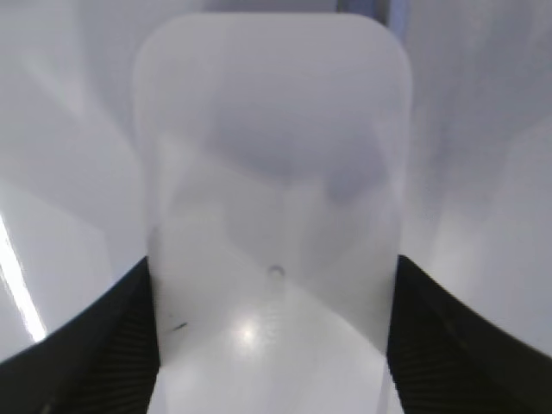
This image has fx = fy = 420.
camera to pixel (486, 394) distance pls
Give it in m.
0.065

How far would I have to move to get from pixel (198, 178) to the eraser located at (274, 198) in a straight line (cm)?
1.8

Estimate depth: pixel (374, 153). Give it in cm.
9.7

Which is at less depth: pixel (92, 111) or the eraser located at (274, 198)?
eraser located at (274, 198)

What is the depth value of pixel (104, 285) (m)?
0.158

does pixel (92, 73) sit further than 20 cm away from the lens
no

